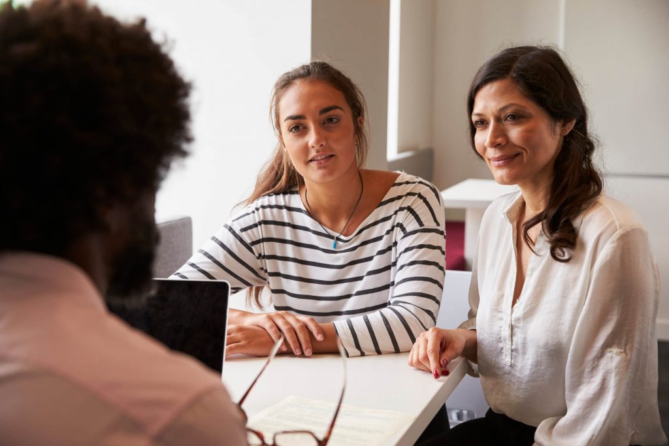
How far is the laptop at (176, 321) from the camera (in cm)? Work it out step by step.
Edges: (108, 308), (228, 308)
Real size ~ 18.1 cm
Size in pixels = 228 - 108 = 120 px
Focal length ~ 700 px
Distance = focal length * real size / size in pixels = 700 * 18.1 / 120 = 105.6 cm
